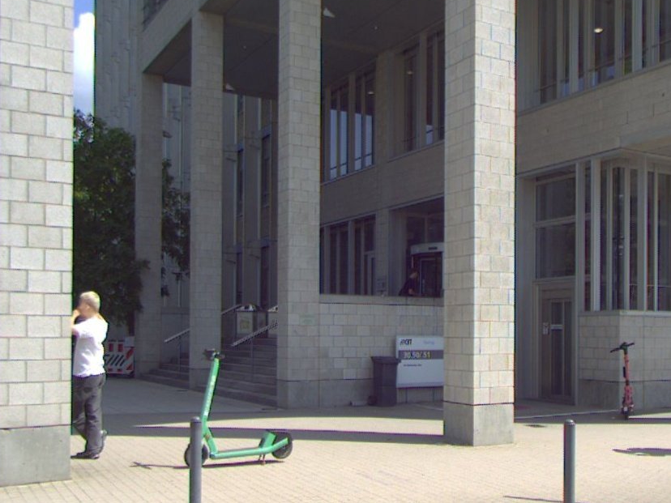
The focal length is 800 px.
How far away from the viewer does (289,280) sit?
14.8 metres

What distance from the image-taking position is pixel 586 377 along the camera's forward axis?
15207mm

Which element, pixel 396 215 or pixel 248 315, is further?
pixel 248 315

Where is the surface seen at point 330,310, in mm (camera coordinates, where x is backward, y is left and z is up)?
(-15162, 101, -1091)

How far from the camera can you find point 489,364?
9.91 metres

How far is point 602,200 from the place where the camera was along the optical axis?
1568 cm

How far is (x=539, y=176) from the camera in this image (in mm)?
17359

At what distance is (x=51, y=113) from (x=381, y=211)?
1499 cm

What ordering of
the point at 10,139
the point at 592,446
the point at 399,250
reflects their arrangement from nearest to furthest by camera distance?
1. the point at 10,139
2. the point at 592,446
3. the point at 399,250

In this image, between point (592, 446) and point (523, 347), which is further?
point (523, 347)

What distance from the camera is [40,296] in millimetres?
7462

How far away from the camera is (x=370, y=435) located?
10182 mm

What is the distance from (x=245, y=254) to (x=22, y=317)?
24636 millimetres

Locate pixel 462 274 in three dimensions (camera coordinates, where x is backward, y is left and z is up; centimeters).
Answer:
(-996, -159, -29)

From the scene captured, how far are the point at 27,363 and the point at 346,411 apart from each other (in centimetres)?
658

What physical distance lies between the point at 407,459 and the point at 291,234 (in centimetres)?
687

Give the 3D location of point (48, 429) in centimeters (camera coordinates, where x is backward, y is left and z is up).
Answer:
(-738, 266, -159)

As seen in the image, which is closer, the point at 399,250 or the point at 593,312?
the point at 593,312

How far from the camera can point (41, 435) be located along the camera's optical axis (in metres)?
7.38

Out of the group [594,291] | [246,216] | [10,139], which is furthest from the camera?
[246,216]

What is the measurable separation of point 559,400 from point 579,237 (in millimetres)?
3146

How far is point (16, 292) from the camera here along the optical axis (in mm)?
7409

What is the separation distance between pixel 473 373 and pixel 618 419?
12.8ft
